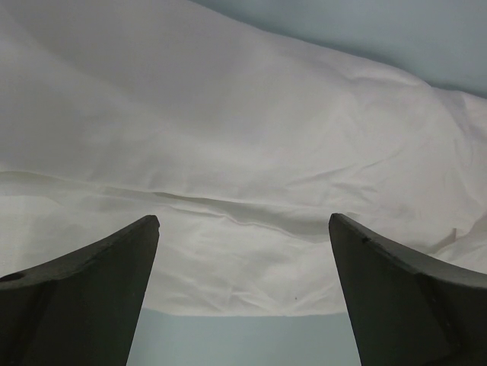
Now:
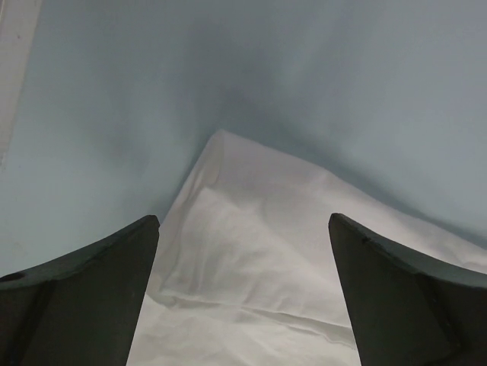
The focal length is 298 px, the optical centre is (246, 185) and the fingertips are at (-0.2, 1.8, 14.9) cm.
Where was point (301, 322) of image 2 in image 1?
[192, 202]
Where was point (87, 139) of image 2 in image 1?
out of view
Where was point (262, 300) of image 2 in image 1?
[125, 175]
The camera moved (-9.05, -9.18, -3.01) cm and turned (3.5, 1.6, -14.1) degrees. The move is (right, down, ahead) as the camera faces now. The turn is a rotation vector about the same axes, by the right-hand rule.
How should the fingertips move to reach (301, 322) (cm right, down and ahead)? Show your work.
In image 1: (192, 202)
Lens distortion: small
Corrected for the turn = (192, 202) rotated by (-3.5, -1.6, 14.1) degrees = (178, 205)
Shift in x = 178 − 301 = -123 px
Pixels from centre = 178 − 246 = -68 px
Depth = (focal length × move right − pixels from centre × move ahead) ÷ shift = (298 × (-9.05) − (-68) × (-3.01)) ÷ (-123) = (-2696.9 − 204.68) ÷ (-123) = -2901.58 ÷ (-123) = 23.6 cm
Right of the camera = (x − centre x) × depth ÷ focal length = (301 − 246) × 23.6 ÷ 298 = 4.4 cm
Down from the camera = (y − centre y) × depth ÷ focal length = (322 − 185) × 23.6 ÷ 298 = 10.8 cm
Offset = (right, down, depth) − fingertips = (4.4, 10.8, 23.6) − (-0.2, 1.8, 14.9) = (4.6, 9.0, 8.7) cm
Would closing now pinch that exact spot? no
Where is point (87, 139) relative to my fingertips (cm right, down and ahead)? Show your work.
In image 1: out of view, so can't triangulate
Depth ≈ 15.7 cm
Right of the camera = (x − centre x) × depth ÷ focal length = (87 − 246) × 15.7 ÷ 298 = -8.4 cm
Down from the camera = (y − centre y) × depth ÷ focal length = (139 − 185) × 15.7 ÷ 298 = -2.4 cm
Offset = (right, down, depth) − fingertips = (-8.4, -2.4, 15.7) − (-0.2, 1.8, 14.9) = (-8.2, -4.2, 0.8) cm
Would closing now pinch that exact spot? no
